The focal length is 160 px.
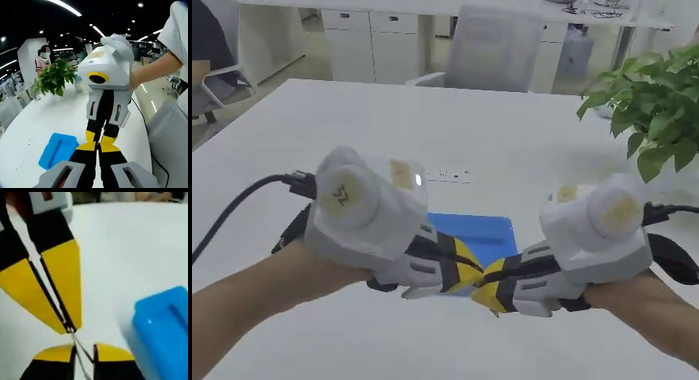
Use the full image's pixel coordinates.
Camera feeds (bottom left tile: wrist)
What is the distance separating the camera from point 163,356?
0.212 meters

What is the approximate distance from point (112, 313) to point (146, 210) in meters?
0.612

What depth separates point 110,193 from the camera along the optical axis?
2.049 meters

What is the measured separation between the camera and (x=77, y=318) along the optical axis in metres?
0.100

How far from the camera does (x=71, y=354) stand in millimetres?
91

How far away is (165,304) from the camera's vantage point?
313 mm

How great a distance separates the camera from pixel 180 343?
0.266m

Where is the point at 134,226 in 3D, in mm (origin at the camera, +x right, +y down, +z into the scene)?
(155, -217, 572)

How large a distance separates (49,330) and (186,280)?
349mm

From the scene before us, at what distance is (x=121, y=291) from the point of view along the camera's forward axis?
354 mm

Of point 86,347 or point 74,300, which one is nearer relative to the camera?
point 74,300

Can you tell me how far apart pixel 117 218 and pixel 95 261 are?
0.298 metres

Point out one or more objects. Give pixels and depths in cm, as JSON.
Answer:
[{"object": "blue rectangular container", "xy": [181, 337], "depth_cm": 27.4}]

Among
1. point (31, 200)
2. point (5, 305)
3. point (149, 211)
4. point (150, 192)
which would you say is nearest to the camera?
point (31, 200)

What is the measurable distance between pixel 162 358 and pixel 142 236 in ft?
1.388

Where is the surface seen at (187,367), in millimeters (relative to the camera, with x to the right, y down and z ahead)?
(167, 152, 231)

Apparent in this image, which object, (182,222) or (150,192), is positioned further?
(150,192)

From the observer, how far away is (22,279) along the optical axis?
8.5 cm
